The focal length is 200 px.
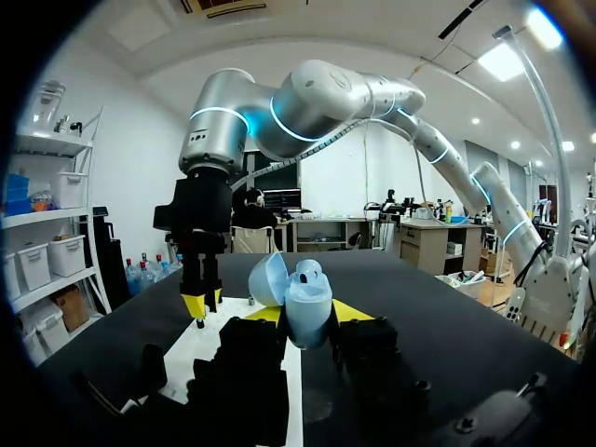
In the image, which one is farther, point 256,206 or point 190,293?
point 256,206

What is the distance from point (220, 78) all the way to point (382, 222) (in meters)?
2.222

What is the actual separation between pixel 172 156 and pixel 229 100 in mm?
2817

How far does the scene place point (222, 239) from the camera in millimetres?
245

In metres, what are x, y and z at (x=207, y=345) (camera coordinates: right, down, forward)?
(-0.121, 0.143, 0.183)

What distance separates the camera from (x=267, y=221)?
5.827 feet

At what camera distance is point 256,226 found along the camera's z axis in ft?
5.777

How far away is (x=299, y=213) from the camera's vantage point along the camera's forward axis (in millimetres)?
2432

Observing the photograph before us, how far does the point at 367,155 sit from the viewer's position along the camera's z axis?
110.79 inches

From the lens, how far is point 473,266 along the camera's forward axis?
154.9 cm

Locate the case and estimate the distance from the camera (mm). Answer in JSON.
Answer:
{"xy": [307, 312], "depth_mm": 94}

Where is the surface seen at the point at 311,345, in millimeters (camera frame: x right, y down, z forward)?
(2, 68, 98)

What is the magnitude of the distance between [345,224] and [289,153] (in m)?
2.340

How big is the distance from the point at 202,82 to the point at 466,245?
11.378 feet

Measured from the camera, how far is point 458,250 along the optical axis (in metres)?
1.577

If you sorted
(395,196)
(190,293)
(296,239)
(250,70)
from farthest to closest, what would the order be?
(395,196) > (296,239) > (250,70) > (190,293)

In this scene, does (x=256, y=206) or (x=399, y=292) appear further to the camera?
(x=256, y=206)

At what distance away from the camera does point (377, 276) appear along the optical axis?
43.9 cm
